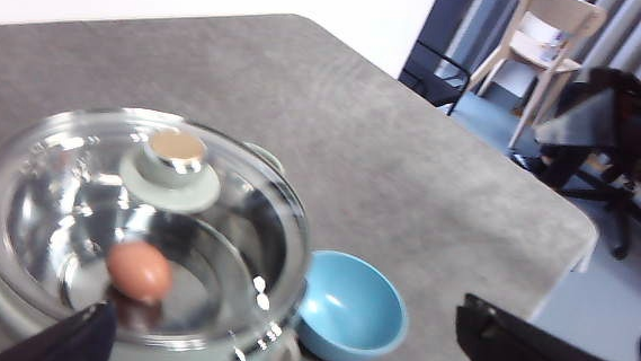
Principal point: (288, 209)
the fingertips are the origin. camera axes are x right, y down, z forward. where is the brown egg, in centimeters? (-11.5, 2.5, 26.5)
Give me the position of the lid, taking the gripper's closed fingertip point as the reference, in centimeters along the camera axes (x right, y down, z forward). (-17.0, -4.9, 29.3)
